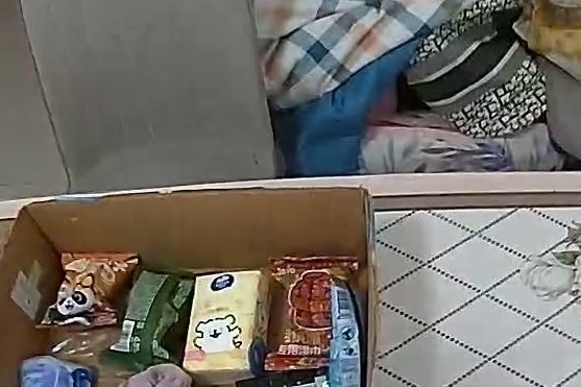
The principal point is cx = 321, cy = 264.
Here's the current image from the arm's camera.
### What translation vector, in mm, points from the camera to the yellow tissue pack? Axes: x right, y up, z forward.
(-76, -42, 520)

